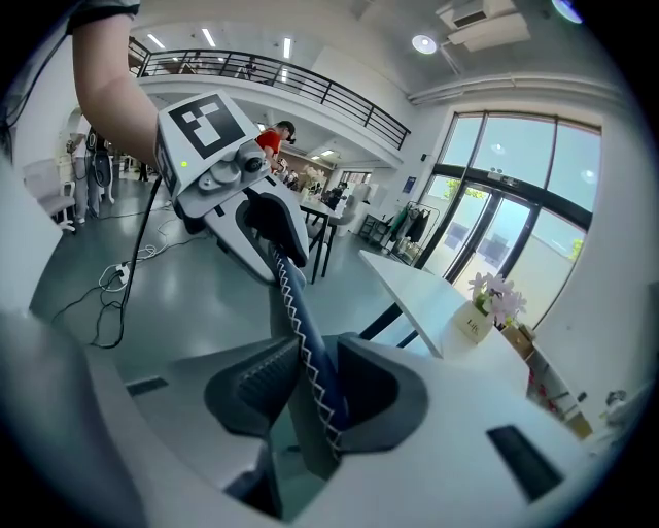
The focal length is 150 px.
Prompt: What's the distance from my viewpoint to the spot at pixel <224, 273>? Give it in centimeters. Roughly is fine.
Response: around 124 centimeters

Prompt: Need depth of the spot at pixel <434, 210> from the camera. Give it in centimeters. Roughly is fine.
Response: around 296 centimeters

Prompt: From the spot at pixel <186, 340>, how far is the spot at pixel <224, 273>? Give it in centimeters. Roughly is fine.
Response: around 68 centimeters

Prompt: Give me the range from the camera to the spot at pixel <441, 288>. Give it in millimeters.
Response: around 618 millimeters

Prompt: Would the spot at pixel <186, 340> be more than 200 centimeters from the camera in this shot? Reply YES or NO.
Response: NO

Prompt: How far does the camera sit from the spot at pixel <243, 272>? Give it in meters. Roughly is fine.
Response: around 1.36 meters

